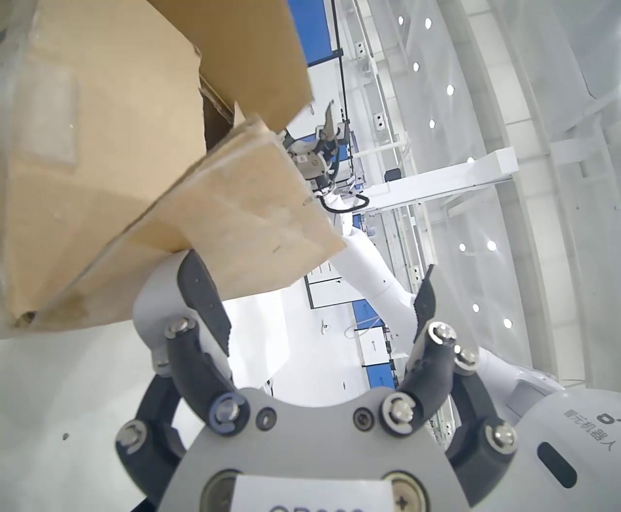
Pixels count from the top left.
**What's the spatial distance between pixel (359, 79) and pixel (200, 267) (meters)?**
7.14 meters

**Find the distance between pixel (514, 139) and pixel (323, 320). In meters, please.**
4.94 meters

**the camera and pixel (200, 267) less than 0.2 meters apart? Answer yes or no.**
Yes

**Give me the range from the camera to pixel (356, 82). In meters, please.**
5.63 meters

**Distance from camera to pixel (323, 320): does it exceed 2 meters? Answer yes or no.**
Yes

